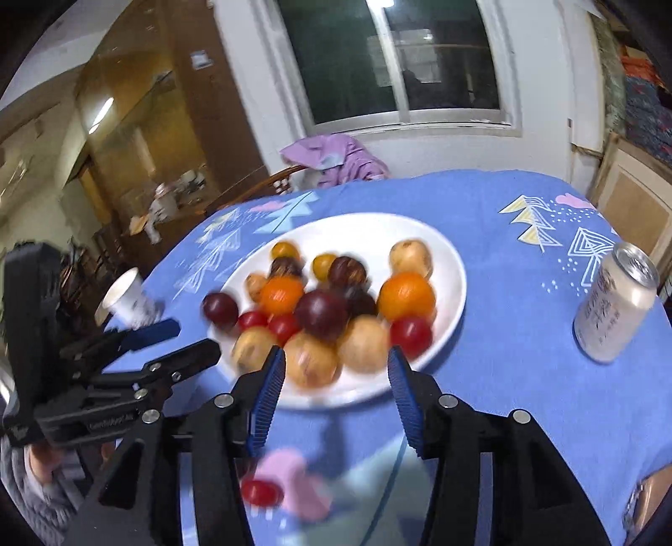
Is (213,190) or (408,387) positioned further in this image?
(213,190)

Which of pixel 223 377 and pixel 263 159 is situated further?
pixel 263 159

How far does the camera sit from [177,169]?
1433 millimetres

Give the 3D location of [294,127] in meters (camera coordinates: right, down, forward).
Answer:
(-0.239, -0.867, 1.208)

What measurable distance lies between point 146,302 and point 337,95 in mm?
1361

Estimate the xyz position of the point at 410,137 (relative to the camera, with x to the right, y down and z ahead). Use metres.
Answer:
(0.346, -0.710, 1.054)

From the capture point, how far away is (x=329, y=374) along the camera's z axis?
0.181 metres

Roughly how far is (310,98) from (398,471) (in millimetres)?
1578

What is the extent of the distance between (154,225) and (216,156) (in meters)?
0.543

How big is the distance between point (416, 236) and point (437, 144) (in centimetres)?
104.4

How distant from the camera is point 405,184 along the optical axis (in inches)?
17.43

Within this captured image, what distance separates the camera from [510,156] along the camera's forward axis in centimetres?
92.0

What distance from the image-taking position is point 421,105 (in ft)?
3.326

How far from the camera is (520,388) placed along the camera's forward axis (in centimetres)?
15.1

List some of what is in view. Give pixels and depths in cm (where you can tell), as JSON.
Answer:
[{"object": "matte aluminium can", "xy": [613, 306]}, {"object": "small red tomato", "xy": [260, 492], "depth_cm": 12.8}]

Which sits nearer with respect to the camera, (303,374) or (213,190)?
(303,374)

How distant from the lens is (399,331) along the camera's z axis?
0.576 feet

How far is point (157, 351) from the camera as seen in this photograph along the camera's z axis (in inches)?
11.10
